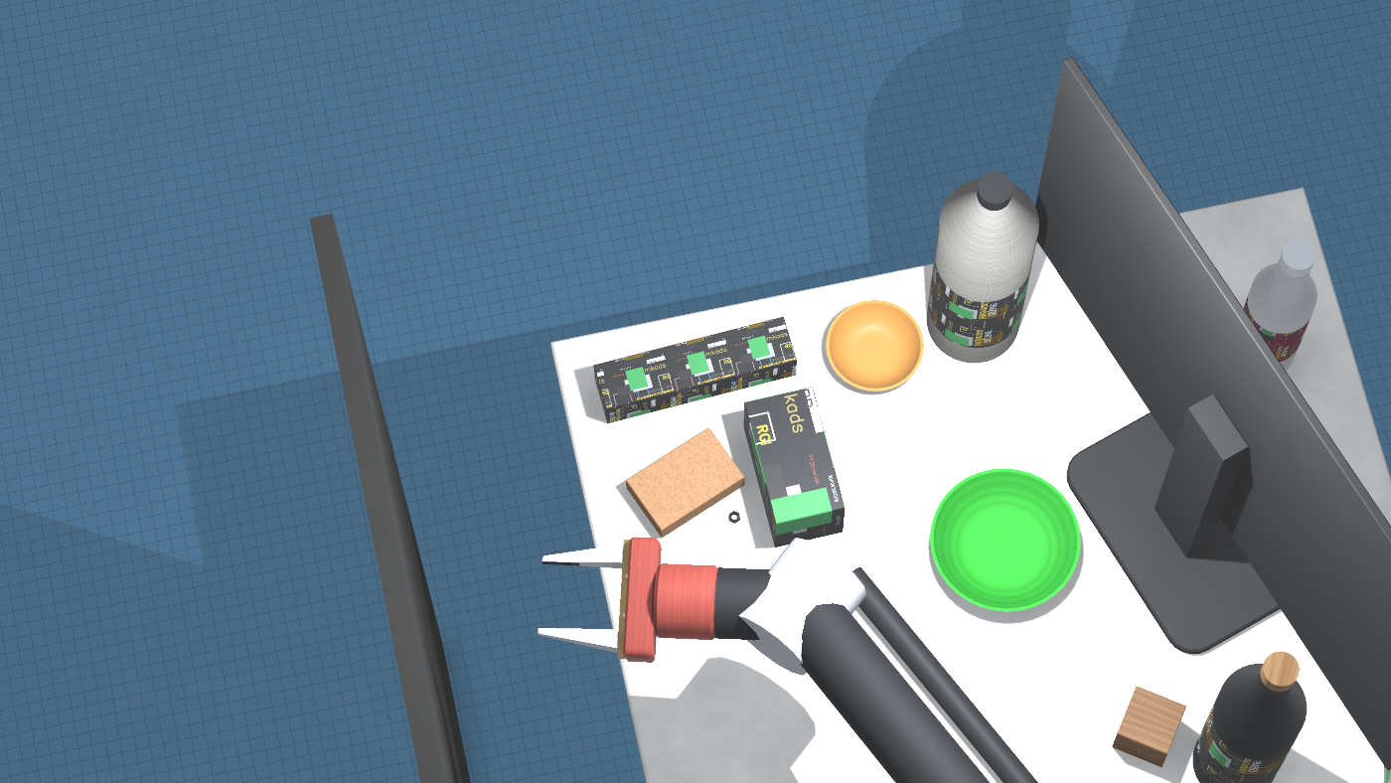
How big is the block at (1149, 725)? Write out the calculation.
Actual size ≈ 5.8 cm
Endpoints: (1137, 756), (1161, 696)
Apparent size = √((1161 − 1137)² + (756 − 696)²) = 65 px
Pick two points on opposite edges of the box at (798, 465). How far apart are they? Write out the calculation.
Actual size ≈ 7.1 cm
Endpoints: (756, 476), (831, 457)
Apparent size = √((831 − 756)² + (476 − 457)²) = 77 px
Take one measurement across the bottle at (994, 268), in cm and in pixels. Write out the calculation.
Actual size ≈ 8.6 cm
Endpoints: (934, 260), (1030, 274)
Apparent size = √((1030 − 934)² + (274 − 260)²) = 97 px
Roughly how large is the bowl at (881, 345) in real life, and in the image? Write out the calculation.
Actual size ≈ 9.1 cm
Endpoints: (826, 345), (923, 345)
Apparent size = 923 − 826 = 97 px
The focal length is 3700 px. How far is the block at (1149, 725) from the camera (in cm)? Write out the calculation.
Depth = focal length × actual size / apparent size = 3700 × 5.8 / 65 = 330.2 cm
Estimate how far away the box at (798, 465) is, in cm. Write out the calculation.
Depth = focal length × actual size / apparent size = 3700 × 7.1 / 77 = 341.2 cm
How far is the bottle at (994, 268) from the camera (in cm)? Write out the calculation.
Depth = focal length × actual size / apparent size = 3700 × 8.6 / 97 = 328.0 cm
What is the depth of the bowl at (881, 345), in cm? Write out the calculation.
Depth = focal length × actual size / apparent size = 3700 × 9.1 / 97 = 347.1 cm
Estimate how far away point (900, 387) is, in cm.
346.4
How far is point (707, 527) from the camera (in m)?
3.418
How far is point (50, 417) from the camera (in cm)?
441.9
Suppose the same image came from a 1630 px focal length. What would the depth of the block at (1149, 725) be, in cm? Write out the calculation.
Depth = focal length × actual size / apparent size = 1630 × 5.8 / 65 = 145.4 cm
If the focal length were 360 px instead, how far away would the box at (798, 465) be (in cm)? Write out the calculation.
Depth = focal length × actual size / apparent size = 360 × 7.1 / 77 = 33.2 cm
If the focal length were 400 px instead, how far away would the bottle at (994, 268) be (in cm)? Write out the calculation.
Depth = focal length × actual size / apparent size = 400 × 8.6 / 97 = 35.5 cm
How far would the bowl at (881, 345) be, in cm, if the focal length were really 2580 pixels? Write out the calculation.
Depth = focal length × actual size / apparent size = 2580 × 9.1 / 97 = 242.0 cm
